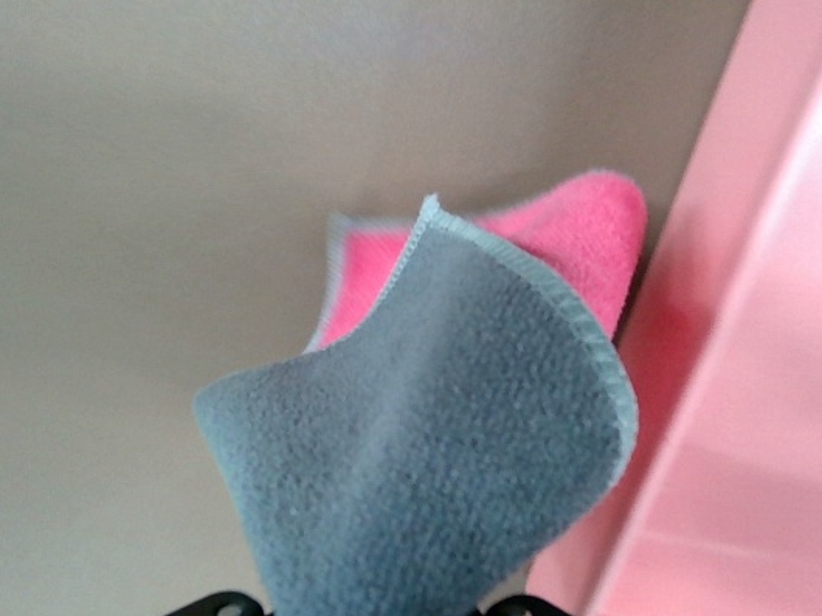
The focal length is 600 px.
What does the grey cloth measure across?
1: 0.20 metres
2: 0.08 metres
3: 0.05 metres
4: 0.12 metres
Answer:
2
Compute the depth of the grey cloth in camera coordinates.
1: 0.10 metres
2: 0.05 metres
3: 0.43 metres
4: 0.21 metres
Answer:
1
